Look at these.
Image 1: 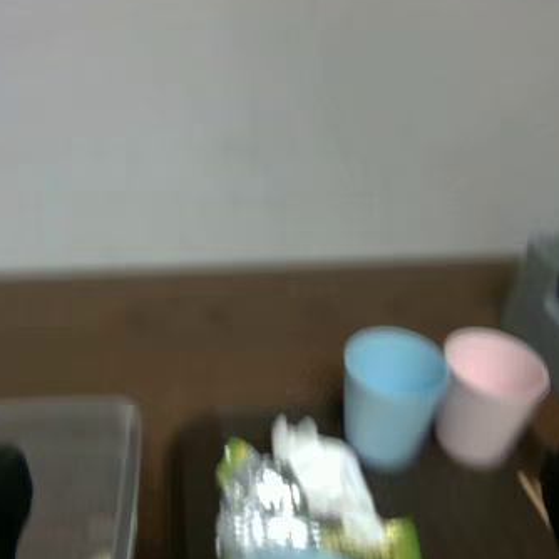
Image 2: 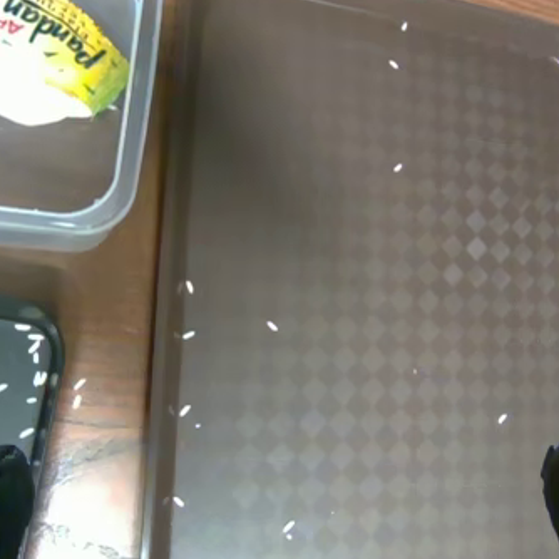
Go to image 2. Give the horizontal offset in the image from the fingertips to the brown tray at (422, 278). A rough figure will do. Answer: 8 centimeters right
